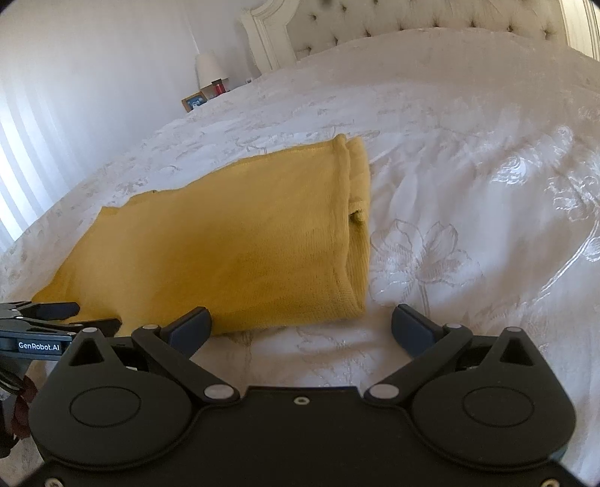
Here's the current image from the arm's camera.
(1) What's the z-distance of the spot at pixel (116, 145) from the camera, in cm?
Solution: 119.6
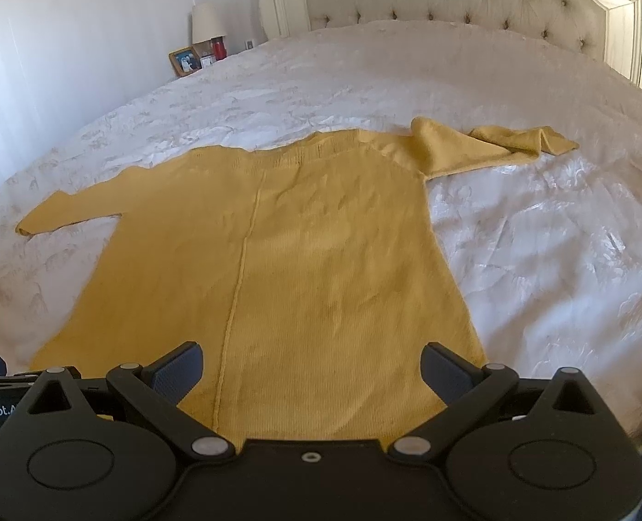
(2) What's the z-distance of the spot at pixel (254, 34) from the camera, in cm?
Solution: 144.5
